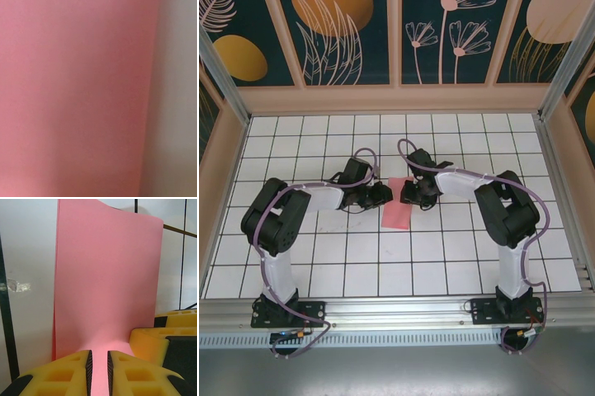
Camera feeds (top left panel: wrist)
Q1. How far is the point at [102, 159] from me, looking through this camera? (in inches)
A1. around 3.3 in

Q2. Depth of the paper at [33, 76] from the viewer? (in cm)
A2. around 8.8 cm

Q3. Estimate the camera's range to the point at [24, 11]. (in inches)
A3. around 3.4 in

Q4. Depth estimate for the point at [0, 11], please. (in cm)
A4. around 8.8 cm

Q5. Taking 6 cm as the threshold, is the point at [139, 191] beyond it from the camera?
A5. yep

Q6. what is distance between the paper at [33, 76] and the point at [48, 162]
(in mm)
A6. around 28 mm

